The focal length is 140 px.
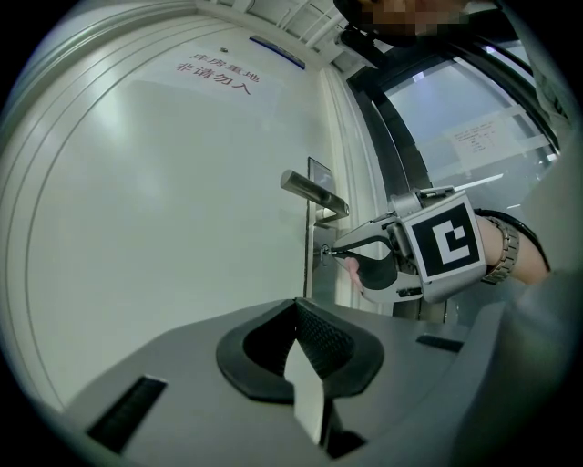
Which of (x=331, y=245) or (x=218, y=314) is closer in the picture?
(x=218, y=314)

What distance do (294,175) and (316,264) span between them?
14.8 cm

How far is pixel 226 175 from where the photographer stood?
0.17m

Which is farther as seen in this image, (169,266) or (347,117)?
(347,117)

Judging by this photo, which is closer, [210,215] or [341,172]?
[210,215]

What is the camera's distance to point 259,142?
0.21 meters

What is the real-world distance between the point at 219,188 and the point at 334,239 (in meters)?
0.21

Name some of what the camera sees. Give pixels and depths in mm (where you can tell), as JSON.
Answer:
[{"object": "small metal key", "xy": [333, 253], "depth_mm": 208}, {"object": "flat white door", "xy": [164, 201]}, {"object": "steel lever handle", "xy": [313, 193], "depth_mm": 169}]

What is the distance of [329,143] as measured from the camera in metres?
0.34

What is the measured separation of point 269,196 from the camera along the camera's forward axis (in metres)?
0.20

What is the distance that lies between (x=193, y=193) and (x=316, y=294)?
0.762 ft

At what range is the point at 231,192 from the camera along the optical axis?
171 mm

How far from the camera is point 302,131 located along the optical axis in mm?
282

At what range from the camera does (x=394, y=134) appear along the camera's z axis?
54.8 centimetres

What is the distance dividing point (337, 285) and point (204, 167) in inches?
11.43

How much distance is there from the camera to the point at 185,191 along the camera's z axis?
13.7cm

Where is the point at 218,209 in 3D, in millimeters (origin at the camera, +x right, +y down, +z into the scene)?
(-93, -29, 158)

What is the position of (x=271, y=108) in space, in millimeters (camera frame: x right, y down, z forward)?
(-46, -270, 239)
